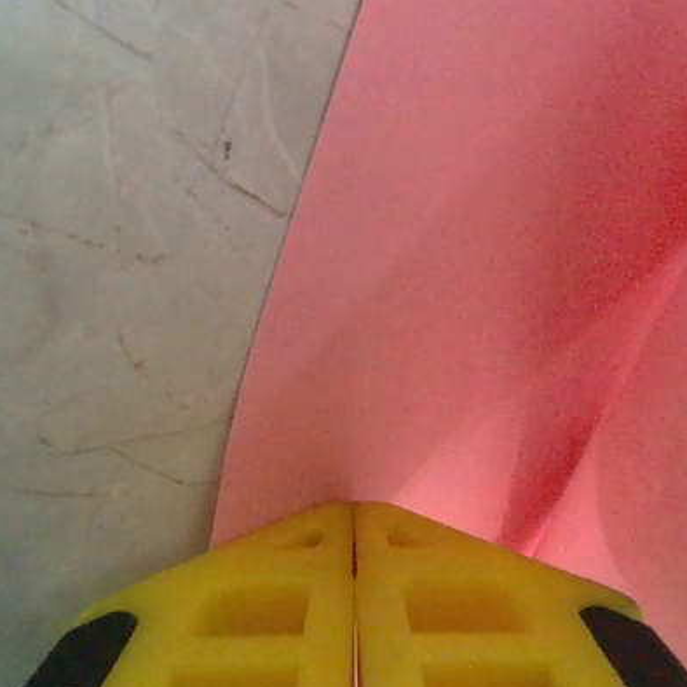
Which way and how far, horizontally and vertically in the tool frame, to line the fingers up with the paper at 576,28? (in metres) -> right by 0.026, then up by 0.064
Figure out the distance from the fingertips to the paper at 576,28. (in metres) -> 0.070
